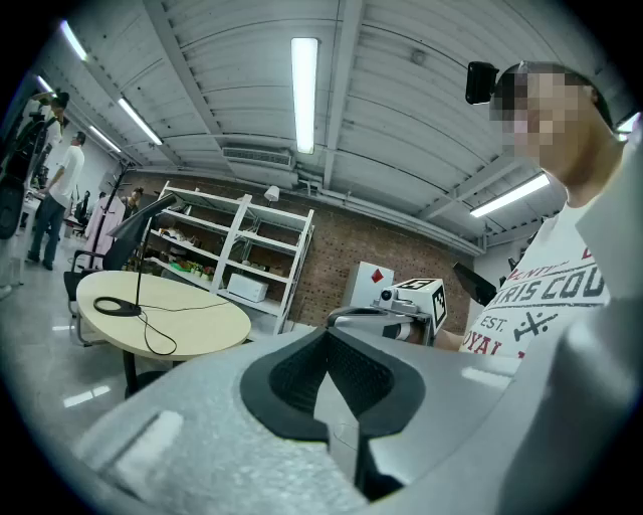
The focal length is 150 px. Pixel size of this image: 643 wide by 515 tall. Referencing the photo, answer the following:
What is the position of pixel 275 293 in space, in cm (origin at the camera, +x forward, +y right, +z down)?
(234.1, -75.7, 64.2)

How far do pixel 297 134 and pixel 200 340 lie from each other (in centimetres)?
184.5

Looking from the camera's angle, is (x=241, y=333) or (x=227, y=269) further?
(x=227, y=269)

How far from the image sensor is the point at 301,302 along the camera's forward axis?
238.4 cm

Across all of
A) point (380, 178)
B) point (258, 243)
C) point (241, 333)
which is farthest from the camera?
point (258, 243)

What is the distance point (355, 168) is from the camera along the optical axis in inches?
82.40

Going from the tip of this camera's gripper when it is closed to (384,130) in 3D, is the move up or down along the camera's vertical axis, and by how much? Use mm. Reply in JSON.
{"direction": "up", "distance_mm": 1440}

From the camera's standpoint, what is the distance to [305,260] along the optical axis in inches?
98.81

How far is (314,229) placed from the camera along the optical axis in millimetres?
2612

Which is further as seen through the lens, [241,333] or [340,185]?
[340,185]

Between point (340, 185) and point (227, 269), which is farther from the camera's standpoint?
point (340, 185)

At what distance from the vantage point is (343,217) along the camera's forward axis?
2678mm

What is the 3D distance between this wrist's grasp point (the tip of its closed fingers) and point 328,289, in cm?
238.6

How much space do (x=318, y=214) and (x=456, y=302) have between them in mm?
3328

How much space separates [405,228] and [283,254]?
90.32 inches

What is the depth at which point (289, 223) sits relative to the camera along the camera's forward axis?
2318 millimetres

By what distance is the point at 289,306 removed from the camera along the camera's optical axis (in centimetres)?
227.5

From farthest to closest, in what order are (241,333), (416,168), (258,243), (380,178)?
(258,243) > (380,178) > (416,168) > (241,333)

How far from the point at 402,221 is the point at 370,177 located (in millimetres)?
941

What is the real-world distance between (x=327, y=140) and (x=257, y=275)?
2.243m

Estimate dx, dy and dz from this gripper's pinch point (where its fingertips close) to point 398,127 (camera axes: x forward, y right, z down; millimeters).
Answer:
(1155, 813, -1426)

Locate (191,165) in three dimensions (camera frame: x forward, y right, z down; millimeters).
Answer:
(2790, -3318, -2222)

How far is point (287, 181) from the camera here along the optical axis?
2393mm

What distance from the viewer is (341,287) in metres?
2.446

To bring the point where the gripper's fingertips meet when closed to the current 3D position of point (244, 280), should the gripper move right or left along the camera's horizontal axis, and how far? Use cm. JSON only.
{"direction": "left", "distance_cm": 100.1}

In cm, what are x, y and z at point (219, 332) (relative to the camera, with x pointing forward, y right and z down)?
(57.9, -48.0, 36.8)

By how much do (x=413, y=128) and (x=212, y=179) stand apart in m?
3.701
